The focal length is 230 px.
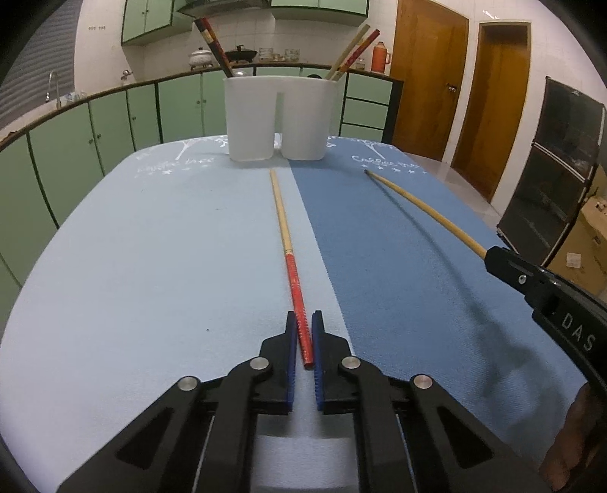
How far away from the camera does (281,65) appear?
133.5 centimetres

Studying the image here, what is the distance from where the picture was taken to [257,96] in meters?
0.23

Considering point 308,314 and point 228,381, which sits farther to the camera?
point 308,314

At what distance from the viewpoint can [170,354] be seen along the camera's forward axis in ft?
0.34

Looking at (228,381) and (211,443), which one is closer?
(211,443)

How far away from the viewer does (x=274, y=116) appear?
0.27 m

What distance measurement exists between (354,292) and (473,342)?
0.309ft

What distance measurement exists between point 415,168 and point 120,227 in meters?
0.43

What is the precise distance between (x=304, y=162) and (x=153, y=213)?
206 millimetres

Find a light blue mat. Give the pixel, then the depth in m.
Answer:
[152, 243], 0.166 m

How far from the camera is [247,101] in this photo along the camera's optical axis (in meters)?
0.24

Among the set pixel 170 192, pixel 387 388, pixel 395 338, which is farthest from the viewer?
pixel 170 192

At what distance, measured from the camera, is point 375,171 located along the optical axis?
1.011ft

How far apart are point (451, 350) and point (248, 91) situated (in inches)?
12.88

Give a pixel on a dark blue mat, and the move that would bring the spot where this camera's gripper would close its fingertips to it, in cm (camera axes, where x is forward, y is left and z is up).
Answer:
[398, 243], offset (5.9, -8.3, 4.8)

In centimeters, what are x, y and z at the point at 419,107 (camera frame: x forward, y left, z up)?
(190.4, -125.9, 163.4)

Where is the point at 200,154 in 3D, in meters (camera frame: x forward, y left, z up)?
(0.318, 0.164, 0.165)

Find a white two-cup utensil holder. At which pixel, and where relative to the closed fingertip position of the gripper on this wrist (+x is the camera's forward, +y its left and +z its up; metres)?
(252, 119), offset (0.126, 0.066, 0.214)

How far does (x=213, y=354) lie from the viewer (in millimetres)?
109

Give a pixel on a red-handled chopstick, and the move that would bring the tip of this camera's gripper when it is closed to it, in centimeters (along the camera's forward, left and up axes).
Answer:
(285, 243), offset (4.1, 1.3, 4.6)

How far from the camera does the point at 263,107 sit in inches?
9.81

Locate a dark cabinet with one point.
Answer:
[562, 171]
